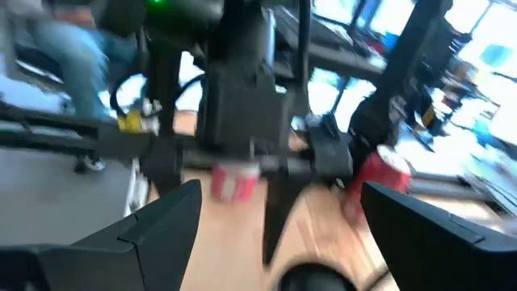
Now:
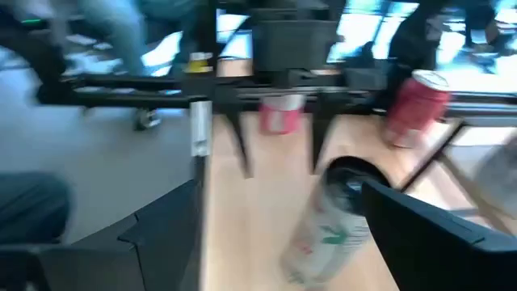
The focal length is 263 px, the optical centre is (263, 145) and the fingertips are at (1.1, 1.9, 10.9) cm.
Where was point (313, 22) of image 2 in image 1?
[278, 90]
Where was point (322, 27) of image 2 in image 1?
[288, 96]
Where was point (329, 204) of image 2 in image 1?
out of view
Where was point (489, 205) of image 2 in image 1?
out of view
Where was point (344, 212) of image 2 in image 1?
out of view
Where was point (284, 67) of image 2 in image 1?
[239, 137]
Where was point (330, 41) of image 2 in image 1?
[295, 111]
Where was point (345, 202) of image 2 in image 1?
out of view
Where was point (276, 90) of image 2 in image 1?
[229, 159]
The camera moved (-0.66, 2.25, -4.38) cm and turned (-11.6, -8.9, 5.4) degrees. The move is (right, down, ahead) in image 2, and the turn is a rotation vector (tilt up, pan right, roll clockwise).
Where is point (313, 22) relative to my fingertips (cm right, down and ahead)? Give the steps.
In image 1: (278, 90)
Lens distortion: small
With the camera's turn undone = (278, 90) rotated by (11.6, 8.9, -5.4) degrees = (314, 26)
Shift in y = 26 - 22 = 4 px, too small to triangulate
Depth by eye: about 17.1 cm
Right of the camera = (x - centre x) * depth / focal length = (313 - 263) * 17.1 / 263 = 3.3 cm
Down from the camera = (y - centre y) * depth / focal length = (22 - 145) * 17.1 / 263 = -8.0 cm
From the fingertips = (right, down, depth) - fingertips = (3.3, -8.0, 17.1) - (1.1, 1.9, 10.9) = (2.2, -9.9, 6.2) cm
Is that point where the fingertips would close? no
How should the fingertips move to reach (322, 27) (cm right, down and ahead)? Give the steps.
In image 1: (288, 96)
Lens distortion: small
With the camera's turn undone = (288, 96) rotated by (11.6, 8.9, -5.4) degrees = (325, 31)
Shift in y = 31 - 27 = 4 px, too small to triangulate
Depth by eye: about 17.3 cm
Right of the camera = (x - centre x) * depth / focal length = (322 - 263) * 17.3 / 263 = 3.9 cm
Down from the camera = (y - centre y) * depth / focal length = (27 - 145) * 17.3 / 263 = -7.8 cm
From the fingertips = (right, down, depth) - fingertips = (3.9, -7.8, 17.3) - (1.1, 1.9, 10.9) = (2.8, -9.7, 6.4) cm
Is that point where the fingertips would close? no
